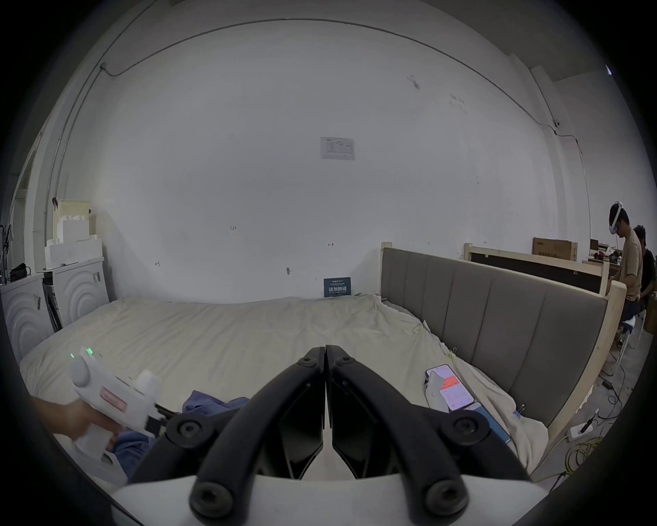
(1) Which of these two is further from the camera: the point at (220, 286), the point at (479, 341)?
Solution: the point at (220, 286)
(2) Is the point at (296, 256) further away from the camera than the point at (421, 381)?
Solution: yes
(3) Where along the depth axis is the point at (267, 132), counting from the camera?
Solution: about 104.5 cm
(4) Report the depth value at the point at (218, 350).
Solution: about 58.4 cm
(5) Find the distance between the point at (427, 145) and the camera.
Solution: about 121.6 cm
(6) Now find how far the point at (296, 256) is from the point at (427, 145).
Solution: about 131.7 cm
